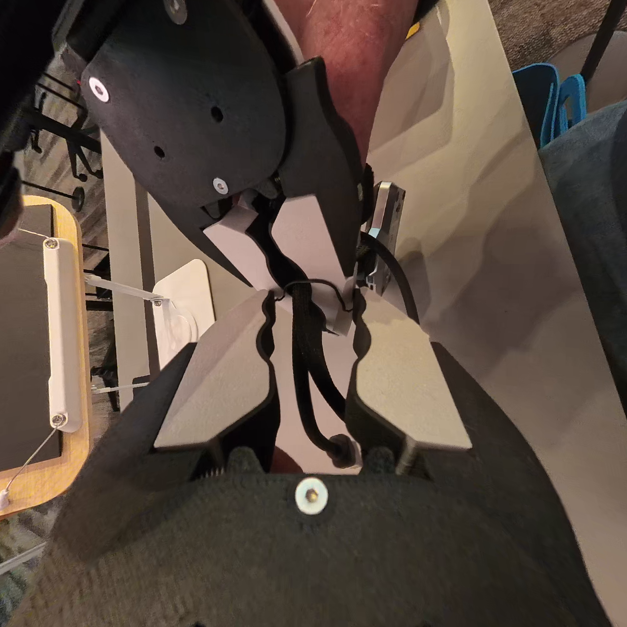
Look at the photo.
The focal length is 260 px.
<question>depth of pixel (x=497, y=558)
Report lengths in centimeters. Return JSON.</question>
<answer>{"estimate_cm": 4.2}</answer>
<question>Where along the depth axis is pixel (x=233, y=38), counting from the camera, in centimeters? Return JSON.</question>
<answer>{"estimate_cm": 6.2}</answer>
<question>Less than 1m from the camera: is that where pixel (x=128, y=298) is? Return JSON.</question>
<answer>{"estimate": true}</answer>
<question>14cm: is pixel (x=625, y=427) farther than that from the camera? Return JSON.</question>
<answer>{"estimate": true}</answer>
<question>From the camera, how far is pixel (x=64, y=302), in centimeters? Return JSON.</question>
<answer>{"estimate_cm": 28.5}</answer>
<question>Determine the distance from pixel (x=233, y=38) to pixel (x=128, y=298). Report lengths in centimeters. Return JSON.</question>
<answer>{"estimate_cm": 63.2}</answer>
